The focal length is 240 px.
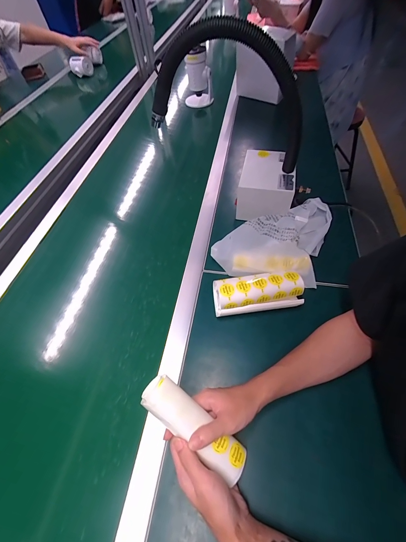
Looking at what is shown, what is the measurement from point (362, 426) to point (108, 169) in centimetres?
171.0

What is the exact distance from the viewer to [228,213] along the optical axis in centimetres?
76.5

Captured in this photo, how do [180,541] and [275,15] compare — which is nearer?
[180,541]

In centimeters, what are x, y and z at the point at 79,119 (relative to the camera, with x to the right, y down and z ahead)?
(-84.2, -102.8, 165.9)

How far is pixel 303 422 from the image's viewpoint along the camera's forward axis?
14.47 inches

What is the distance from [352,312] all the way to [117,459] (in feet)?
1.439

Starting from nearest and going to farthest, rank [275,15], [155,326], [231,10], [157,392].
1. [157,392]
2. [155,326]
3. [275,15]
4. [231,10]

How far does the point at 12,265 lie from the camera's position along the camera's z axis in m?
1.218

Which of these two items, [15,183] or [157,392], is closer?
[157,392]

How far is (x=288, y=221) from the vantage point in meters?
0.546

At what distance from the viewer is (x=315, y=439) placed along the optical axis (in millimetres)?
357

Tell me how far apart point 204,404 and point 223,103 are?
3.904ft

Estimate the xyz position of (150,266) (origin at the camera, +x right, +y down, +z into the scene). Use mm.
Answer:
(-126, -11, 584)

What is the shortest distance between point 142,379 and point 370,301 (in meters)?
0.396

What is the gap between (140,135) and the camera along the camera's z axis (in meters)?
1.532

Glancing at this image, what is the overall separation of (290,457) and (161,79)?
65.7cm

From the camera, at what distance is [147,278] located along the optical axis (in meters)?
0.569

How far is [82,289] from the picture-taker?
1395 mm

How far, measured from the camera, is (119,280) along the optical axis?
0.563m

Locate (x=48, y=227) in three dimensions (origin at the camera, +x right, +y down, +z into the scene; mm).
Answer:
(-776, -218, 1221)

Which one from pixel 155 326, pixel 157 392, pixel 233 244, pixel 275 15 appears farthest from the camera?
pixel 275 15

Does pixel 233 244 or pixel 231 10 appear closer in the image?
pixel 233 244

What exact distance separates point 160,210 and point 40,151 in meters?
1.616
